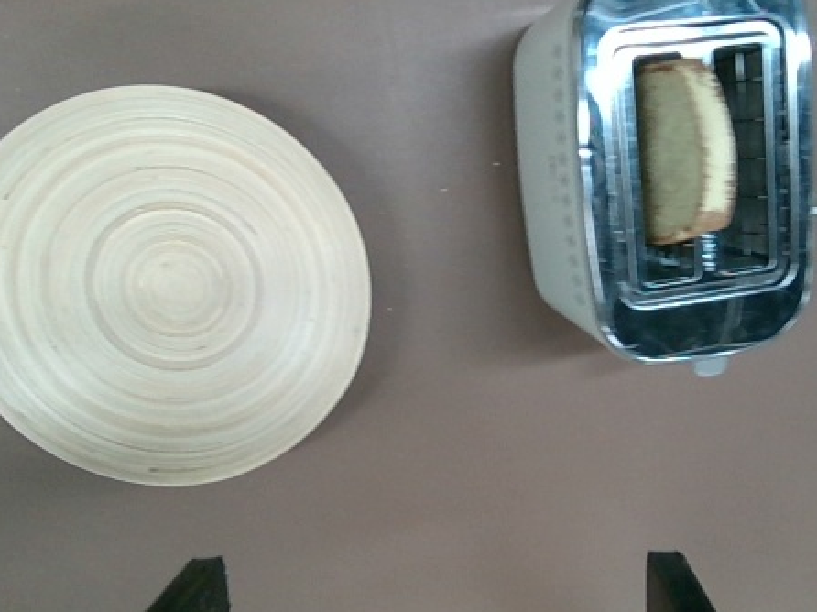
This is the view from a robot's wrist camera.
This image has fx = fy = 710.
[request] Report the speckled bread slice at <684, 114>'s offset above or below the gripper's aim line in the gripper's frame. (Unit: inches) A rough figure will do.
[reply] The gripper should go 6 inches up.
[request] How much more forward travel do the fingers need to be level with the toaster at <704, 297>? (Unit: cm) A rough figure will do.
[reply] Around 29 centimetres forward.
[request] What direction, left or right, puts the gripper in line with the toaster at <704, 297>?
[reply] Hmm, right.
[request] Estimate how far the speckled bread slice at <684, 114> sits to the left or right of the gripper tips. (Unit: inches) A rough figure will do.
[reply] Estimate: 5 inches to the right.
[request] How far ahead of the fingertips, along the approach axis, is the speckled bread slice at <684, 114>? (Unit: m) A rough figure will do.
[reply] Close to 0.25 metres.
